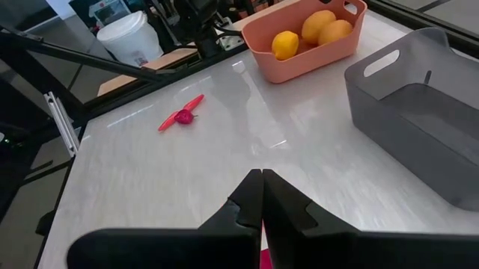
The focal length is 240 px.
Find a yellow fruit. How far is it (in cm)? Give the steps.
Position in the image: (285, 45)
Endpoints: (272, 45), (298, 45)
Size in the image = 298 − 272 = 26 px
True size ≈ 5.0 cm
Depth = focal length × true size / size in the image = 240 × 5.0 / 26 = 46.2 cm
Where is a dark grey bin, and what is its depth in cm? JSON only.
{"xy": [415, 101], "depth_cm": 33.9}
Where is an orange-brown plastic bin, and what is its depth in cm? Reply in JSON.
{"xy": [287, 19], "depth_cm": 50.2}
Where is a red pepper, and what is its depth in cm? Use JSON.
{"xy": [191, 104], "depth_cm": 49.4}
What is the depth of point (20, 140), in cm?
64.6
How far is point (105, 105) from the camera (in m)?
0.618
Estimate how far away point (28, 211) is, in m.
1.836
